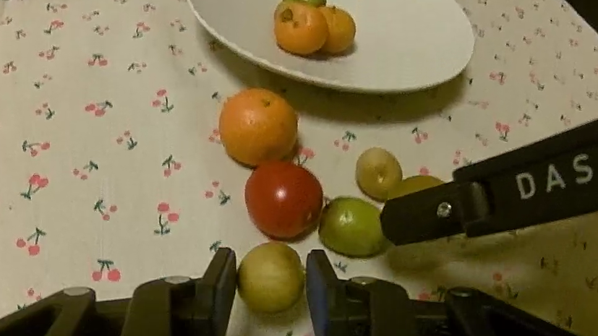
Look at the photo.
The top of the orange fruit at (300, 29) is 4.2 cm above the table.
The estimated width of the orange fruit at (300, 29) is 3.6 cm.
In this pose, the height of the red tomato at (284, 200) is 2.7 cm.
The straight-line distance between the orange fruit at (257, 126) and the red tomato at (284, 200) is 4.6 cm.
